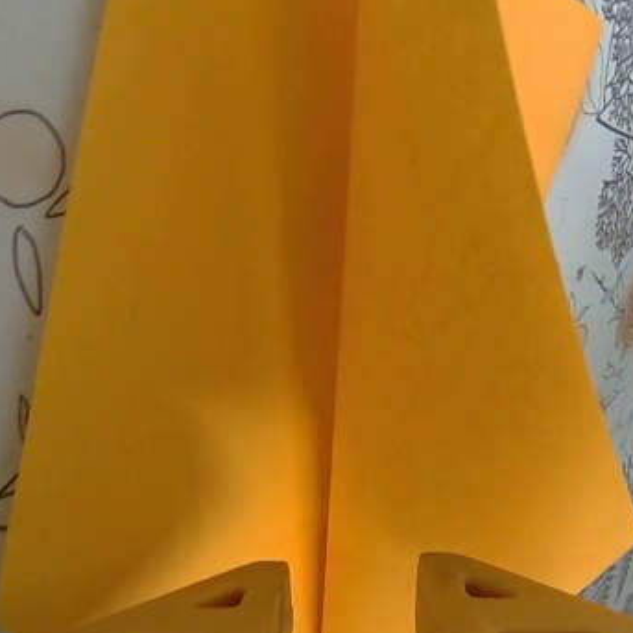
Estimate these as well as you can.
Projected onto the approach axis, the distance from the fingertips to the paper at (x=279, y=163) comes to 0.9 inches.
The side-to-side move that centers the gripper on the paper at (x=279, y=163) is 0.4 inches left.
